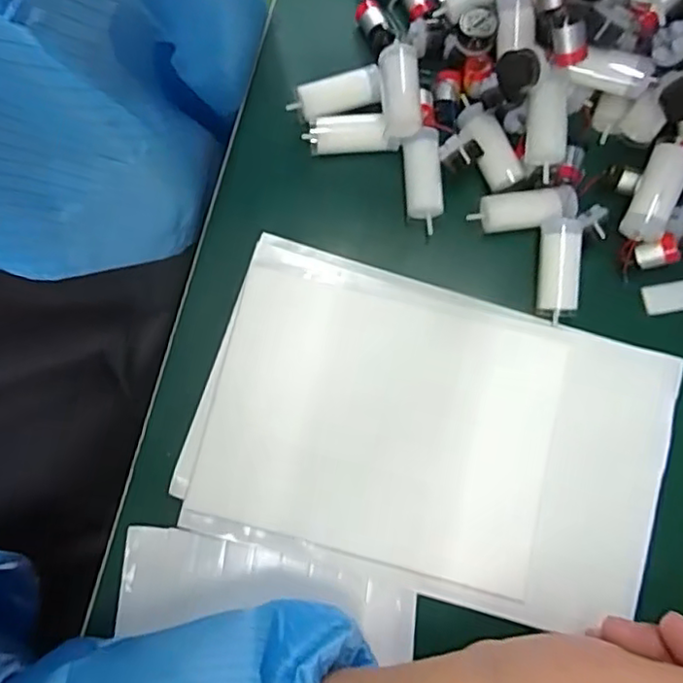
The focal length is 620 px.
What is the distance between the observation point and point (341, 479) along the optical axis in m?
0.335

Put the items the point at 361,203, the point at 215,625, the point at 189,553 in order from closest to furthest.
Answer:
the point at 215,625
the point at 189,553
the point at 361,203

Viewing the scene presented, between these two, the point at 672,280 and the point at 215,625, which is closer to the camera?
the point at 215,625

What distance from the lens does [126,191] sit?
9.54 inches

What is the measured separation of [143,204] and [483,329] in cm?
18.9

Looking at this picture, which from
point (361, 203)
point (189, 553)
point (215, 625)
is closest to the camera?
point (215, 625)

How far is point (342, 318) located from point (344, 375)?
0.032 metres

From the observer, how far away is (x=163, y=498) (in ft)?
1.056

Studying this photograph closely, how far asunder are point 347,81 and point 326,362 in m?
0.162

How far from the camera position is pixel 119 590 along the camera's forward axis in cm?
30.7

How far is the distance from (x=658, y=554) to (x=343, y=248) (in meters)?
0.227

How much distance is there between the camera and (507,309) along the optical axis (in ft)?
1.130

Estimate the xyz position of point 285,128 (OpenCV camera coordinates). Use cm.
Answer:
(-3.3, -12.4, 35.5)

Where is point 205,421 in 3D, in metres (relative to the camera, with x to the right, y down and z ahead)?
(-0.074, 0.043, 0.333)

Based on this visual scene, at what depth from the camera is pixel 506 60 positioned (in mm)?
317

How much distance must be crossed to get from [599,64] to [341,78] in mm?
137

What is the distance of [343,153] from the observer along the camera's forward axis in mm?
355

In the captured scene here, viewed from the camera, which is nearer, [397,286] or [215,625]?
[215,625]

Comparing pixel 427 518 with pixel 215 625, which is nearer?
pixel 215 625

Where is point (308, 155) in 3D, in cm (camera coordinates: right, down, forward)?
(-2.0, -10.9, 35.8)

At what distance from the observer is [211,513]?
0.319 m

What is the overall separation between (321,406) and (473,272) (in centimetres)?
11.3

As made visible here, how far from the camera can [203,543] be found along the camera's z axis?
32.0cm
